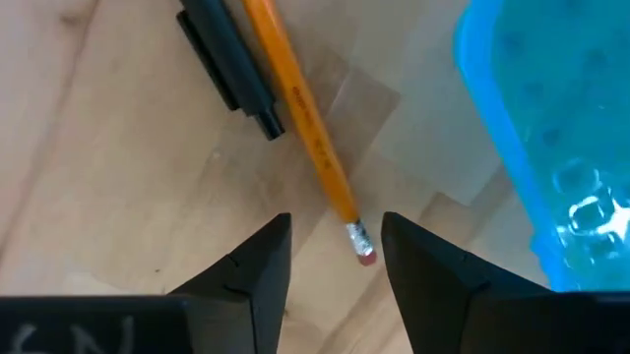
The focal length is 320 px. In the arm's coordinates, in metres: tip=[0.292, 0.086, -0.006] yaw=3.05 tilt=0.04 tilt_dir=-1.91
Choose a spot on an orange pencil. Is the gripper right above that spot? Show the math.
Orange pencil: at (300, 108)
Going straight down, the gripper lands at: (343, 227)
Error right in the picture ≈ -0.015 m
Error up in the picture ≈ 0.041 m
Picture right, in the arm's axes = (cos(yaw), sin(yaw)) = (cos(3.05), sin(3.05)) = (-0.996, 0.091)
Picture up, in the arm's axes = (-sin(yaw), cos(yaw)) = (-0.091, -0.996)
Move = error right × picture right + error up × picture up = -0.015 × (-0.996, 0.091) + 0.041 × (-0.091, -0.996) = (0.011, -0.042) m
New position = tip + move = (0.292, 0.086) + (0.011, -0.042) = (0.303, 0.044) m
Distance to move = √(0.011² + (-0.042)²) = 0.043 m
Lined up (within 0.02 m)? 0.043 ≥ 0.02, so no
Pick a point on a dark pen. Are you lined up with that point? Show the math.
Dark pen: at (224, 60)
Going straight down, the gripper lands at: (343, 227)
Error right in the picture ≈ -0.036 m
Error up in the picture ≈ 0.054 m
Picture right, in the arm's axes = (cos(yaw), sin(yaw)) = (cos(3.05), sin(3.05)) = (-0.996, 0.091)
Picture up, in the arm's axes = (-sin(yaw), cos(yaw)) = (-0.091, -0.996)
Move = error right × picture right + error up × picture up = -0.036 × (-0.996, 0.091) + 0.054 × (-0.091, -0.996) = (0.031, -0.057) m
New position = tip + move = (0.292, 0.086) + (0.031, -0.057) = (0.323, 0.029) m
Distance to move = √(0.031² + (-0.057)²) = 0.065 m
Lined up (within 0.02 m)? 0.065 ≥ 0.02, so no
